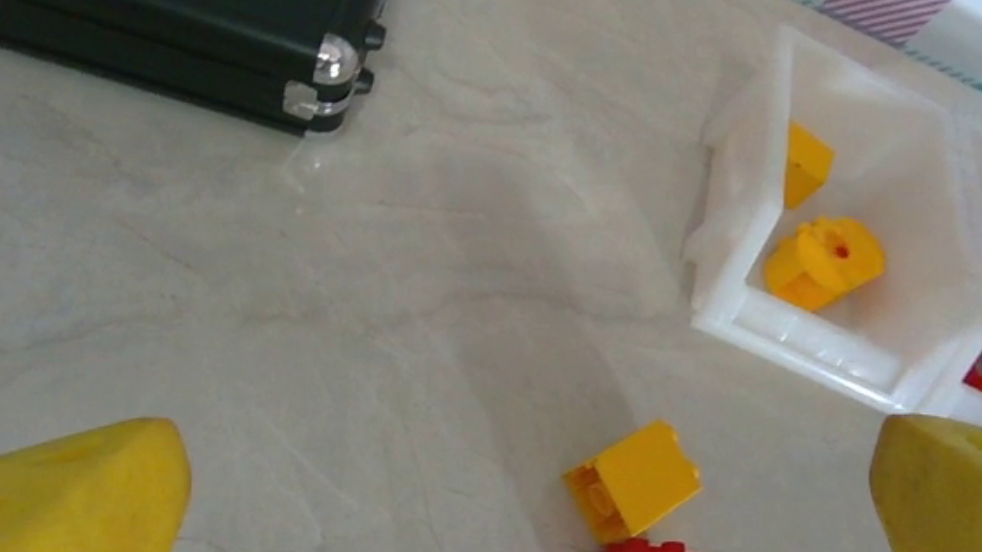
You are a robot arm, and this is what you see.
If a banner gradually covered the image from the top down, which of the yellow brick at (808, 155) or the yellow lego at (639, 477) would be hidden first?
the yellow brick
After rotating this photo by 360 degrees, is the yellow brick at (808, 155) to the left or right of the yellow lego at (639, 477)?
right
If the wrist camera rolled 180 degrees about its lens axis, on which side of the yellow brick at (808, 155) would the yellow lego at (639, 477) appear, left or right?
right
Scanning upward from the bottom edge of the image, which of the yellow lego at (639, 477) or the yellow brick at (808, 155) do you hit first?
the yellow lego
